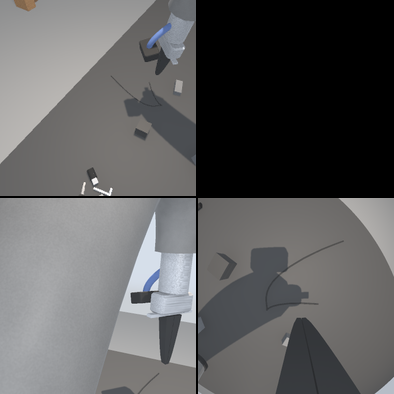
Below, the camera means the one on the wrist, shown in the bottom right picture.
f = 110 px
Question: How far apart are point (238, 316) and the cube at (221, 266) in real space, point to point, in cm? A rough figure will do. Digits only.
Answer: 12

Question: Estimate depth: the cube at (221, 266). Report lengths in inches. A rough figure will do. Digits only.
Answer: 6

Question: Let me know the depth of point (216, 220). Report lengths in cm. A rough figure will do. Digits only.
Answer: 16

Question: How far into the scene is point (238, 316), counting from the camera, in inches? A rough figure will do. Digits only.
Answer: 9

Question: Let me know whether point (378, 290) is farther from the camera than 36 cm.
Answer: no

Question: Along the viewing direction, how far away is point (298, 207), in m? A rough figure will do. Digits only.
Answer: 0.18

